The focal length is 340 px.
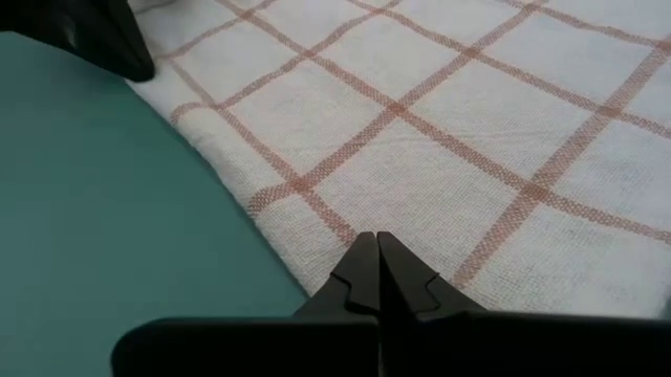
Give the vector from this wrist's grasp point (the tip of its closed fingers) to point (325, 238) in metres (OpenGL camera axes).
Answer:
(-0.016, 0.001, -0.019)

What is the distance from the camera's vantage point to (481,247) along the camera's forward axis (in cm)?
12.1

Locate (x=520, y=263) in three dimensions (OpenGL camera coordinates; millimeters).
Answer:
(62, -25, -117)

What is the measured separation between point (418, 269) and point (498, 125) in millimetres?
102

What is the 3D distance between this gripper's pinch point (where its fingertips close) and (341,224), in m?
0.024

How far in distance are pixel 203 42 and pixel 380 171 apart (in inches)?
5.74

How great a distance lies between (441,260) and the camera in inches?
4.70

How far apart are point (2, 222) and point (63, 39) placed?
100 millimetres

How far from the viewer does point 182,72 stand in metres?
0.194

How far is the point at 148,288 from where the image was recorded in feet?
0.404

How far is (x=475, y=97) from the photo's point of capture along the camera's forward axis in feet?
0.530

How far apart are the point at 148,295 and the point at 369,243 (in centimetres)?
8.5

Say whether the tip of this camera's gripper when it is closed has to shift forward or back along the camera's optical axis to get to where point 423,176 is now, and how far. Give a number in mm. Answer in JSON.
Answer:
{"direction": "forward", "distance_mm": 31}

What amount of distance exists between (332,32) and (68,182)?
15.8cm

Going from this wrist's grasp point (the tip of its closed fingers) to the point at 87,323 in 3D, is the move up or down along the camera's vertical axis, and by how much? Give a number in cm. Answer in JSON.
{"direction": "down", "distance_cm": 2.8}

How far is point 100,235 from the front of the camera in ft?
0.458

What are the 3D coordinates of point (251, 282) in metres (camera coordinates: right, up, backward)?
(-0.031, -0.032, -0.121)

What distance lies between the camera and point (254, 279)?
121 mm

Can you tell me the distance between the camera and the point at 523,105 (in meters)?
0.156

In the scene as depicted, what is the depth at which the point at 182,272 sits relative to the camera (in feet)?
0.411

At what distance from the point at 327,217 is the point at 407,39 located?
11.8cm

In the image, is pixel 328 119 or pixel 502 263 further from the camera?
pixel 328 119

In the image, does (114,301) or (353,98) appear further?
(353,98)

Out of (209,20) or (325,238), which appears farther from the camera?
(209,20)

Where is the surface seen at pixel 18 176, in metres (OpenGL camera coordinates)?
(-0.157, 0.007, -0.166)
